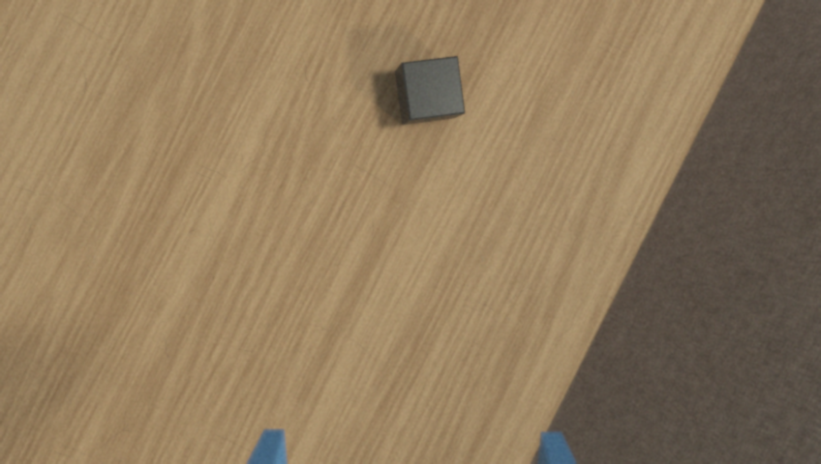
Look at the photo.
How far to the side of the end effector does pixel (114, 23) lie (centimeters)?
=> Just about 14.1 cm to the left.
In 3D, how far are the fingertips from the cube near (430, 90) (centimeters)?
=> Approximately 24.0 cm.
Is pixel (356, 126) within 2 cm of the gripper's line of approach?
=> no
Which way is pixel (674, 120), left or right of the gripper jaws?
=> Confirmed: right.
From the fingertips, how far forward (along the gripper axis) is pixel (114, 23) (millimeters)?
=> Approx. 254 mm.
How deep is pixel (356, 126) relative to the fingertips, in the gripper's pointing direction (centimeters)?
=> 25.6 cm in the pointing direction.
